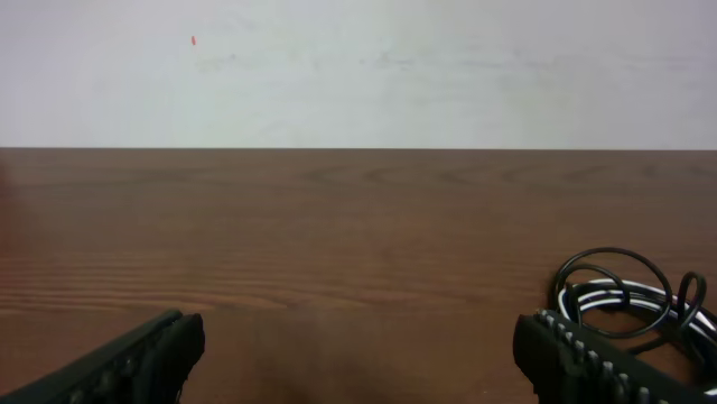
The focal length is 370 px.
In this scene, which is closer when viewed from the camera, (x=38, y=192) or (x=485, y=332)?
(x=485, y=332)

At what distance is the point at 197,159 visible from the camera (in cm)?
56.2

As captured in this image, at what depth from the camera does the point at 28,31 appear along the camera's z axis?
49.6 centimetres

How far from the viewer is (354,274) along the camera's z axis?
35.7 cm

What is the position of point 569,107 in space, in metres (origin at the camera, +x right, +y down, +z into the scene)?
(0.349, -0.159, 0.605)

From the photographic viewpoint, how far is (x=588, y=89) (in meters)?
0.592

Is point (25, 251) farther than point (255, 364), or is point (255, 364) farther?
point (25, 251)

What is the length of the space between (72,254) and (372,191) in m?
0.344

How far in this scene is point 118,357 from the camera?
0.068m

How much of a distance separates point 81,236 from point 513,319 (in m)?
0.452

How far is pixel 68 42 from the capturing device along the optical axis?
506mm

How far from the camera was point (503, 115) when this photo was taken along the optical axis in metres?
0.603

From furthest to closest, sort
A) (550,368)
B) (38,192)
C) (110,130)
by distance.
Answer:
(110,130)
(38,192)
(550,368)

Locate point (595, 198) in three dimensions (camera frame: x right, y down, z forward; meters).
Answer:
(0.325, -0.006, 0.501)

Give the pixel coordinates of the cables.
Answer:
(627, 294)

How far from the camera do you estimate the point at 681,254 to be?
399 mm

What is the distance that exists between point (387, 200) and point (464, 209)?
0.326ft

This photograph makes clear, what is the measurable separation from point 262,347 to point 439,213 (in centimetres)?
26.4
